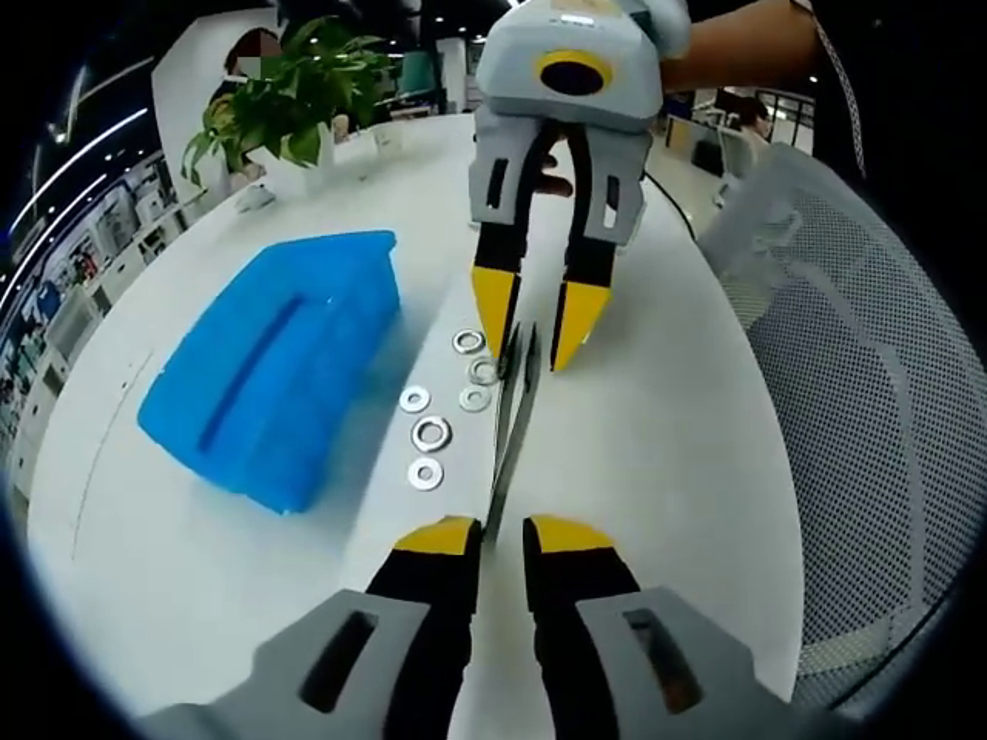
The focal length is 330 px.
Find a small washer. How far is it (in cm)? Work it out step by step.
Location: (426, 446)
Edges: (412, 434), (451, 434)
Span in pixels = 451 - 412 = 39 px
True span ~ 1.9 cm
Depth = focal length * true span / span in pixels = 330 * 1.9 / 39 = 16.1 cm
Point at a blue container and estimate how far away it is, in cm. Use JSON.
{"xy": [249, 401], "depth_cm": 16.3}
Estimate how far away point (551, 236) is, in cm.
27.8
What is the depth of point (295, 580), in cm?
10.2
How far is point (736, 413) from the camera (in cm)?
15.1
